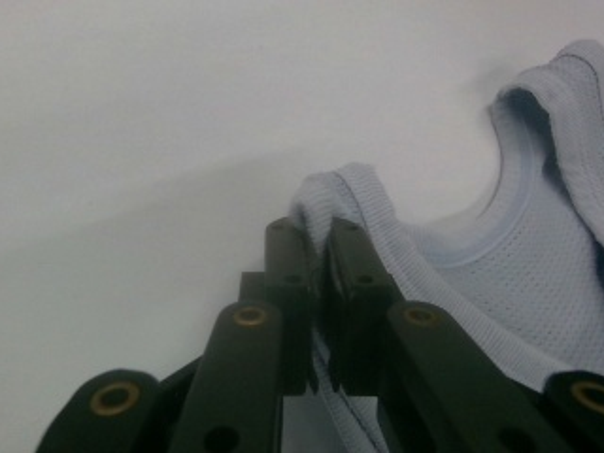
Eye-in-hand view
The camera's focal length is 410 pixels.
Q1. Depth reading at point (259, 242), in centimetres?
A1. 15

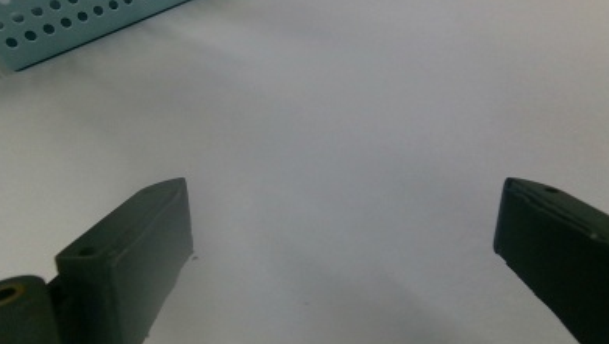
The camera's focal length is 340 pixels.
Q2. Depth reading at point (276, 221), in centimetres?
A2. 17

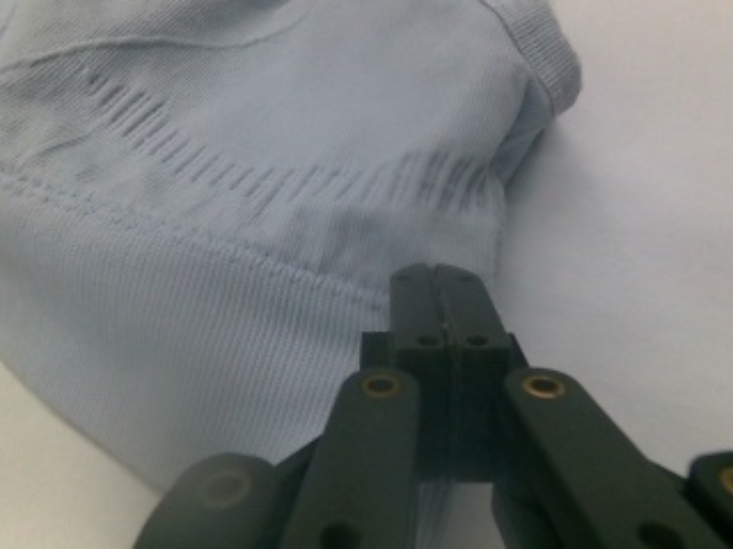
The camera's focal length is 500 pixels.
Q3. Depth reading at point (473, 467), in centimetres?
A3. 8

